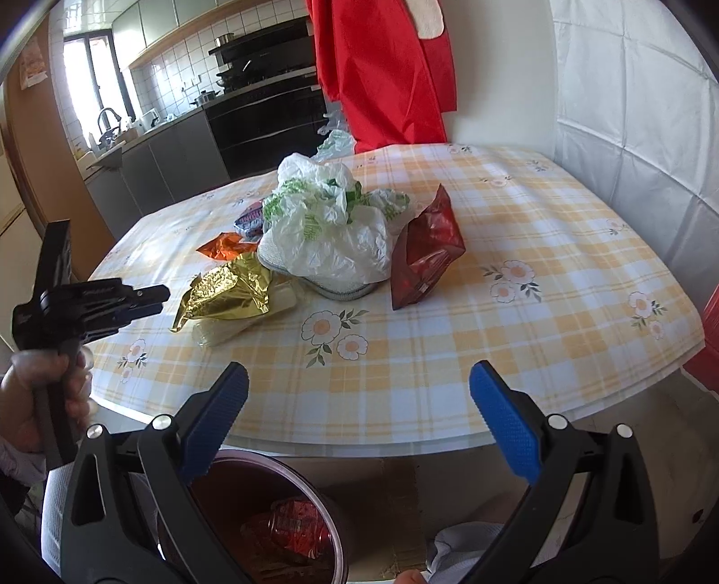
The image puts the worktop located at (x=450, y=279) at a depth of 0.272 meters.
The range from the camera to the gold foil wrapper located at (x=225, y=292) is 0.262 meters.
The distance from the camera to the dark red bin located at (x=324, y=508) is 0.218 meters.
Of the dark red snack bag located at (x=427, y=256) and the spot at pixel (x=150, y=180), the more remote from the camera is the spot at pixel (x=150, y=180).
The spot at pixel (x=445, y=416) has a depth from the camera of 0.179 meters.
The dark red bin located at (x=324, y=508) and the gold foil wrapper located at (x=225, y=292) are 0.249 meters apart.
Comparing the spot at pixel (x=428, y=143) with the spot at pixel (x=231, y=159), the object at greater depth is the spot at pixel (x=231, y=159).
